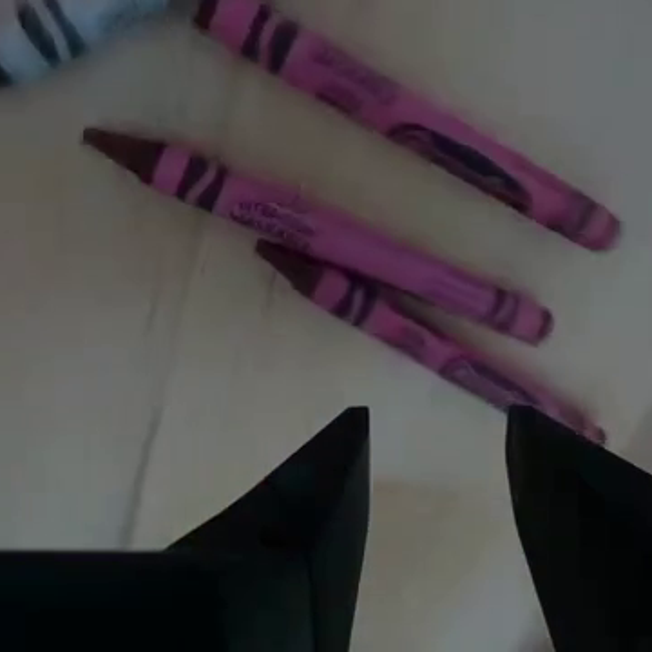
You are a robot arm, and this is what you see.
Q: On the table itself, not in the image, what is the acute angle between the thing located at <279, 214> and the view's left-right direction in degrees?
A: 25
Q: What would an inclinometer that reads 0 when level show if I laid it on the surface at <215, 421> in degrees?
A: 0
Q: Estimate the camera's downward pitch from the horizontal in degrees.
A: 62
